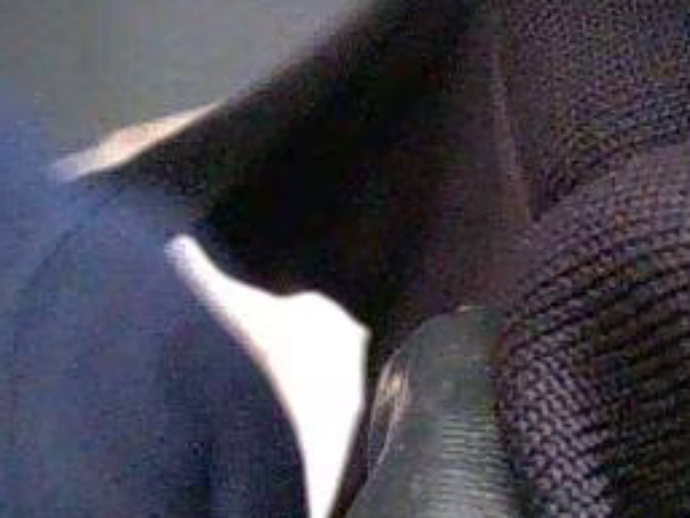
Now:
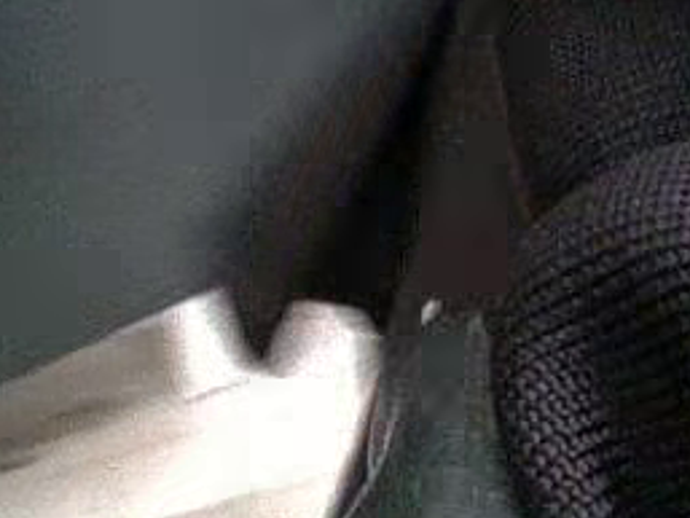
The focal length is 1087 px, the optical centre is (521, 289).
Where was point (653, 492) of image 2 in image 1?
on the gripper
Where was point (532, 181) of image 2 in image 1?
on the gripper
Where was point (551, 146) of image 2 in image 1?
on the gripper
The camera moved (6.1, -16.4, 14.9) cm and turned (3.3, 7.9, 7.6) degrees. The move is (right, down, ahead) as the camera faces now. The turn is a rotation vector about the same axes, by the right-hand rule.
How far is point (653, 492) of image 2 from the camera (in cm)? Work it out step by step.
Same point in image 1: it moves with the camera, so can't triangulate
Estimated depth ≈ 6.4 cm
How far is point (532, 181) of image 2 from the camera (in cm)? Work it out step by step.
Same point in image 1: it moves with the camera, so can't triangulate
Estimated depth ≈ 10.0 cm
